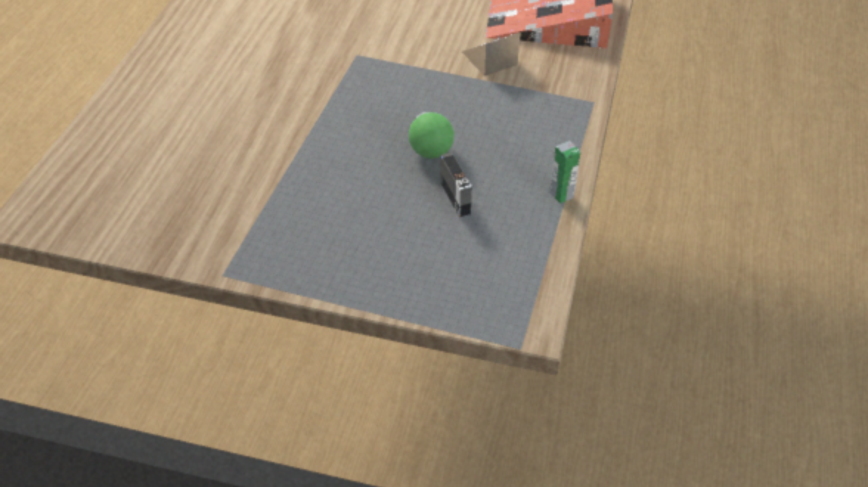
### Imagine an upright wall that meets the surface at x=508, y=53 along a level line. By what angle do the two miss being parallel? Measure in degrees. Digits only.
0

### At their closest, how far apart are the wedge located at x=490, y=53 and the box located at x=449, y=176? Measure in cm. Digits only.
21

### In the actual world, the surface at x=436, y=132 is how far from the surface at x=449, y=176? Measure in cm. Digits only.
7

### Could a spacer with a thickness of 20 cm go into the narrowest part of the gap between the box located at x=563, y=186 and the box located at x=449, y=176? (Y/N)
N

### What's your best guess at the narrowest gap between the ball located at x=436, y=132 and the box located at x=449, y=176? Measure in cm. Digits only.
3

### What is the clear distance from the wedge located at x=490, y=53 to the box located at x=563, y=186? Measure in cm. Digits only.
23

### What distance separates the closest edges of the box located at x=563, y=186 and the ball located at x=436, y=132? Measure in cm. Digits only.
13

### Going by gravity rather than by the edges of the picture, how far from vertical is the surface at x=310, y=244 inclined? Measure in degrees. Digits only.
90

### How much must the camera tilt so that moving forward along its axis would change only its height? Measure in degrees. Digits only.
42

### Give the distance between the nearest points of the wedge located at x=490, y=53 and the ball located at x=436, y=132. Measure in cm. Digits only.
14

